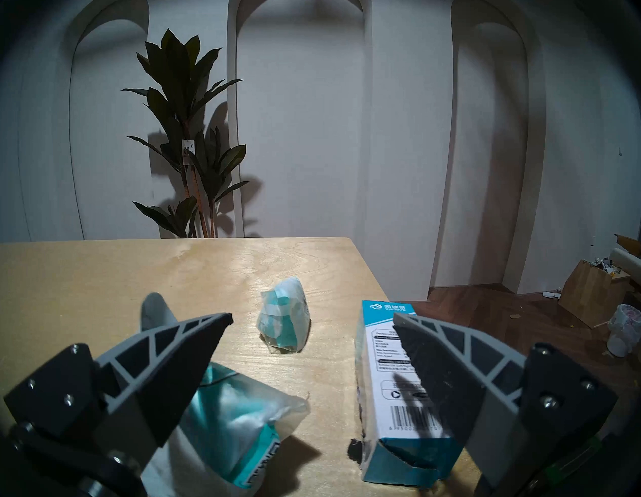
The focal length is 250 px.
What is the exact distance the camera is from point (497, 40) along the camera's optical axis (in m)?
1.367

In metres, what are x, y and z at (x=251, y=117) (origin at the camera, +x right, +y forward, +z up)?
(-0.427, 1.460, 0.814)

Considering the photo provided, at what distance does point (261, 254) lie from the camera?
44.0cm

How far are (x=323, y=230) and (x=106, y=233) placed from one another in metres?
1.606

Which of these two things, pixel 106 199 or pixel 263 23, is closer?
pixel 263 23

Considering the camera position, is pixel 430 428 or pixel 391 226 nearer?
pixel 430 428

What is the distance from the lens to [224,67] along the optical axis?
3.893ft

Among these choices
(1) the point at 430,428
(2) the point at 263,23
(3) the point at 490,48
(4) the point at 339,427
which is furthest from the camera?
(3) the point at 490,48

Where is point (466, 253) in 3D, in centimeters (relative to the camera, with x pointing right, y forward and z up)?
(113.5, 185.6, -3.6)

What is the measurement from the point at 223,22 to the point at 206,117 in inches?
21.06

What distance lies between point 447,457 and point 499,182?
2.120 meters

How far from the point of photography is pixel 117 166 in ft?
4.776

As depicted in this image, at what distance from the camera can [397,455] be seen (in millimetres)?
104

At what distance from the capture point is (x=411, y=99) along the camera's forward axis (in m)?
1.319

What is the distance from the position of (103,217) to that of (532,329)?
2999 millimetres

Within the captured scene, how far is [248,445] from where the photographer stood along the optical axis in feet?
0.301

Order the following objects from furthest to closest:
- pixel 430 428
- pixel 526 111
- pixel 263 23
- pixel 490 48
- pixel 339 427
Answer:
1. pixel 526 111
2. pixel 490 48
3. pixel 263 23
4. pixel 339 427
5. pixel 430 428

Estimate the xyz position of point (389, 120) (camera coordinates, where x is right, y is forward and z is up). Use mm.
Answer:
(395, 1349, 728)

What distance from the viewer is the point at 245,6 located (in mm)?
1232

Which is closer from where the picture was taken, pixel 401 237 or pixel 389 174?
pixel 389 174

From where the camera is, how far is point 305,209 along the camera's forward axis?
166.4 cm

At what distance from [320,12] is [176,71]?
3.196 ft

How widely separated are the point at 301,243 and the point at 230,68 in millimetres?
1343
